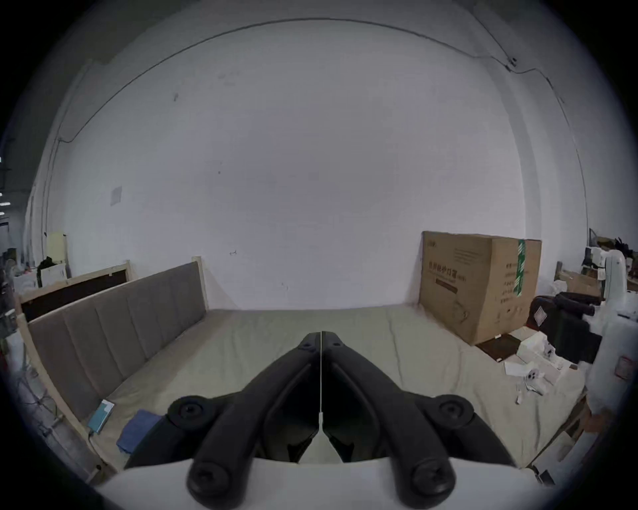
Question: Which sits in front relative to the camera, the point at (x=371, y=260) or the point at (x=227, y=379)?
Answer: point at (x=227, y=379)

Question: Please tell me the depth of the point at (x=249, y=246) as seen from the camera. Give it in centimeters. Number only.
Answer: 113.8

Question: What distance separates the point at (x=280, y=211) from the camera? Give it in centimeters. Number only.
Answer: 110.9

Question: camera to the point at (x=285, y=291) distance pls
Give it in centimeters. Number only.
Answer: 118.2

